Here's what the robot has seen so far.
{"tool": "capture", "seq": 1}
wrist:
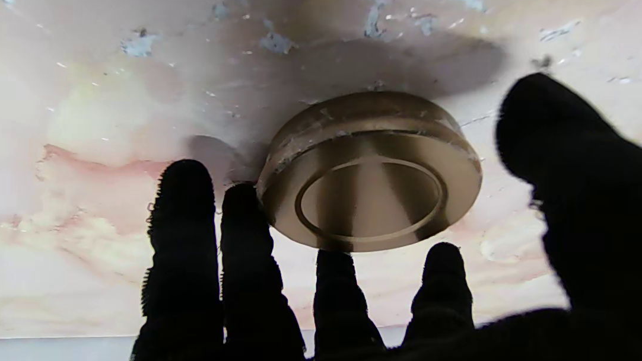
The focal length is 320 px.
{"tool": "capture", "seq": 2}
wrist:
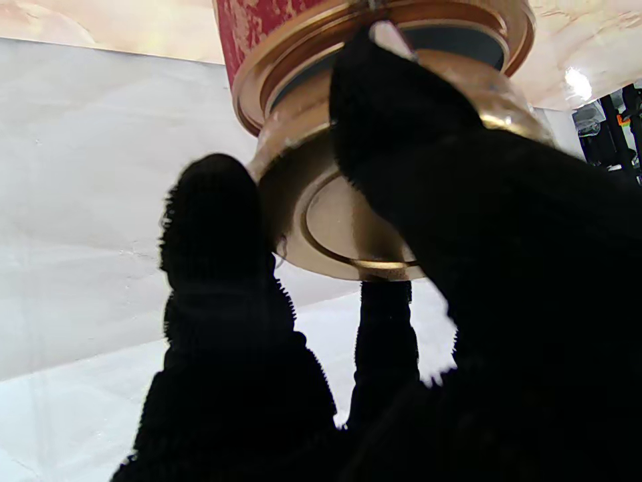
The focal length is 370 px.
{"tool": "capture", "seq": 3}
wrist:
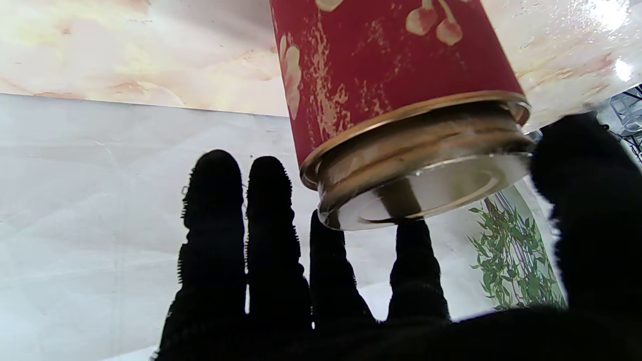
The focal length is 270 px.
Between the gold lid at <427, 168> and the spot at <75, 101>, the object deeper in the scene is the spot at <75, 101>.
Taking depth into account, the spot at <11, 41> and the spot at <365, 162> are 11 inches apart.
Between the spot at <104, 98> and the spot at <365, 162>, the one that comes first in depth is the spot at <365, 162>.
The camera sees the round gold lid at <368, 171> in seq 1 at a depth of 4 inches.
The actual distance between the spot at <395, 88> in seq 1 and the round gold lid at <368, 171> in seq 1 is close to 1 inch.
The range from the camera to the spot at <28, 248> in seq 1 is 7 inches.
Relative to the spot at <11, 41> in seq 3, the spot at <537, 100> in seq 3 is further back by 14 inches.
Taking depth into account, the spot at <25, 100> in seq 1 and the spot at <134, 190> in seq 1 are 2 inches apart.
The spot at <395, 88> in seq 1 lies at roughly 4 inches from the camera.
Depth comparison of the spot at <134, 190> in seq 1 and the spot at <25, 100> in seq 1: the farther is the spot at <134, 190> in seq 1.
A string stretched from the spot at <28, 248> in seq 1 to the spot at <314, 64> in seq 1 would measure 8 inches.
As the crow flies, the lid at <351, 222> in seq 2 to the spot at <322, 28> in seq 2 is 2 inches.
